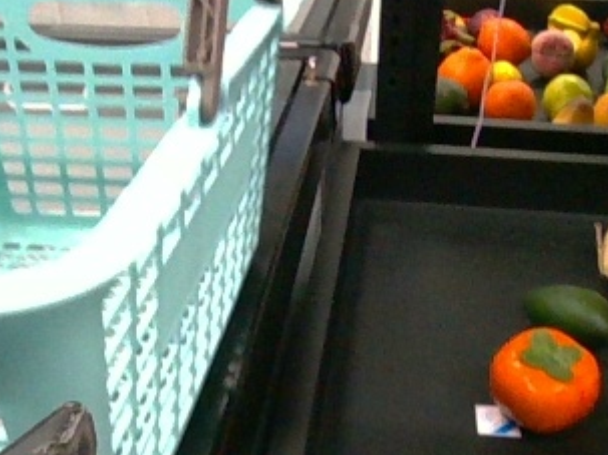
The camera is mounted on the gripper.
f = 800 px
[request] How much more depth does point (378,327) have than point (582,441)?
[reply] 136 millimetres
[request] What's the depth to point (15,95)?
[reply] 548 millimetres
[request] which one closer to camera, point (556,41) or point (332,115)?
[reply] point (332,115)
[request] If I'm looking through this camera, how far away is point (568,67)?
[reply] 1402 millimetres
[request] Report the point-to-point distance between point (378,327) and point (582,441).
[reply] 218 millimetres
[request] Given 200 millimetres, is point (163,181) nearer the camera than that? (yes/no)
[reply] no
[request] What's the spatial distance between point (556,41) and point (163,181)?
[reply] 1285 millimetres
